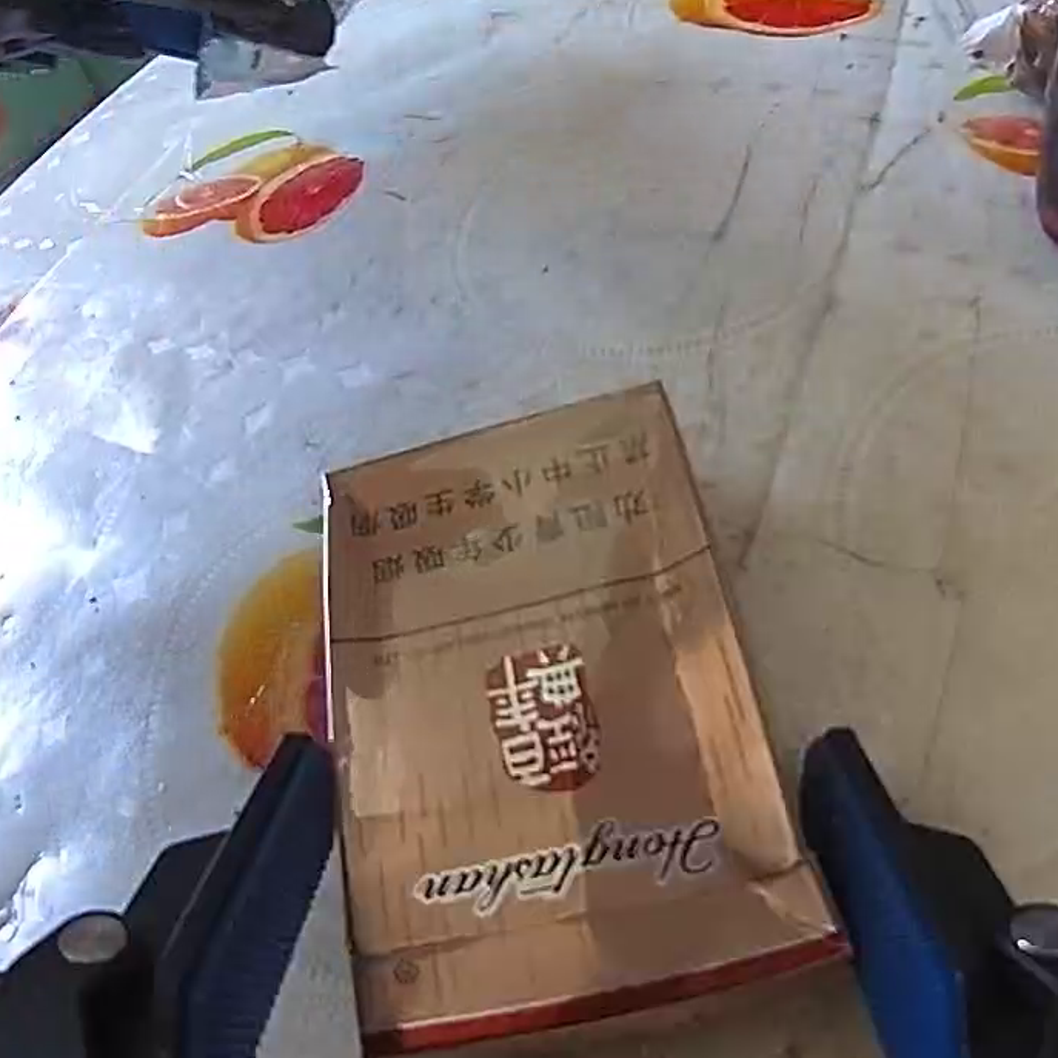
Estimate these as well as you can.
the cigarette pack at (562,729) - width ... 52 millimetres
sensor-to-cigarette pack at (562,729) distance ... 111 millimetres
